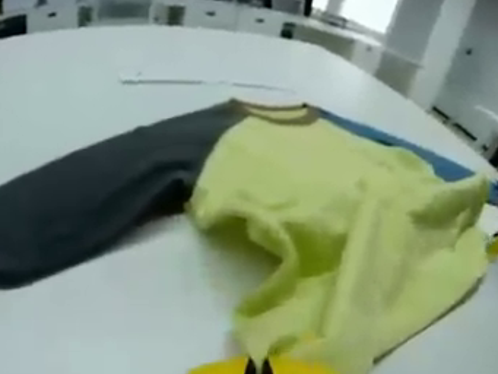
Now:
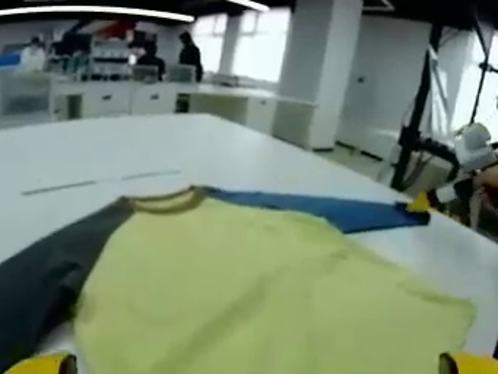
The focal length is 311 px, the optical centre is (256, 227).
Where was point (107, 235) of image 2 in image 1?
[218, 134]
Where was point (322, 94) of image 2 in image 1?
[428, 56]
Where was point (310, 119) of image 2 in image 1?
[413, 77]
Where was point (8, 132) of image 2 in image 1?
[105, 28]
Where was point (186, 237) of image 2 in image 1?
[300, 154]
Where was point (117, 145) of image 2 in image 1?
[226, 55]
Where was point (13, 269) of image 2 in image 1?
[104, 152]
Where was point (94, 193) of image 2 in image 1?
[201, 93]
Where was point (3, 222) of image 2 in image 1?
[97, 107]
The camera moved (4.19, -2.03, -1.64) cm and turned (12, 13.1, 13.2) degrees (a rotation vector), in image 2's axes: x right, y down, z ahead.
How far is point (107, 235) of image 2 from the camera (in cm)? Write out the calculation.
Match in image 1: (218, 134)
Lens distortion: too large to triangulate
Estimated depth ≈ 32.4 cm
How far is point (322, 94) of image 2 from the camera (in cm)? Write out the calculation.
Match in image 1: (428, 56)
Lens distortion: too large to triangulate
Estimated depth ≈ 404.7 cm
